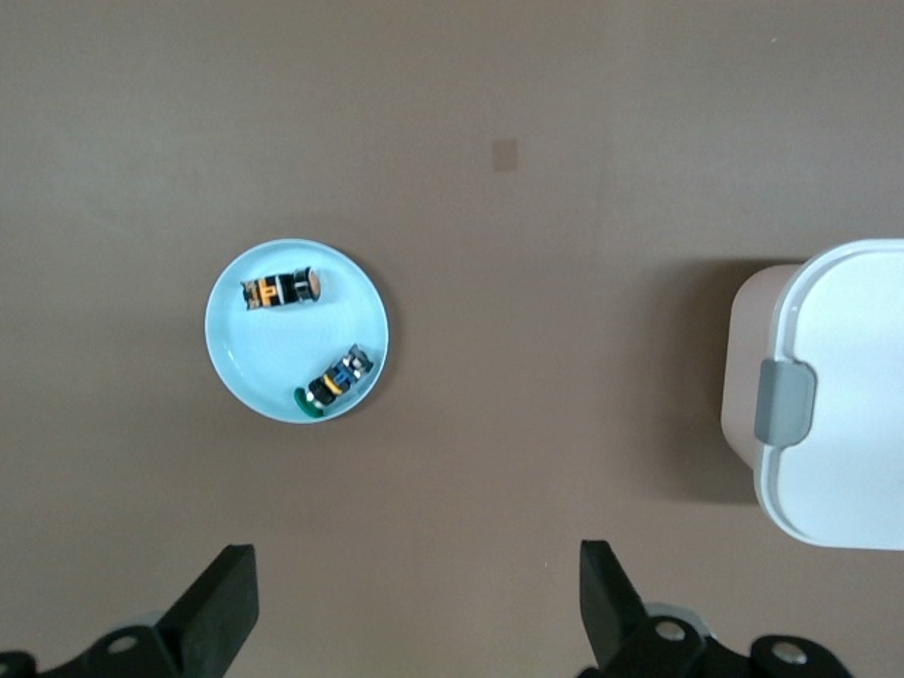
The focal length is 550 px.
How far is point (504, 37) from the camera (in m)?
0.502
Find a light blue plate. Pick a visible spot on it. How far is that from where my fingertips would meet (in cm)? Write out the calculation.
Where the fingertips would meet: at (422, 552), depth ≈ 16.4 cm
Light blue plate: at (269, 352), depth ≈ 56.4 cm
Forward = object depth - fingertip depth = 56.4 - 16.4 = 40.0 cm
Right of the fingertips ≈ -18.3 cm
Down from the fingertips ≈ -5.5 cm
Straight-line distance = √(forward² + right² + down²) = √(40.0² + (-18.3)² + (-5.5)²) = 44.3 cm
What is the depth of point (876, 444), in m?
0.405
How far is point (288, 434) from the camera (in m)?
0.582
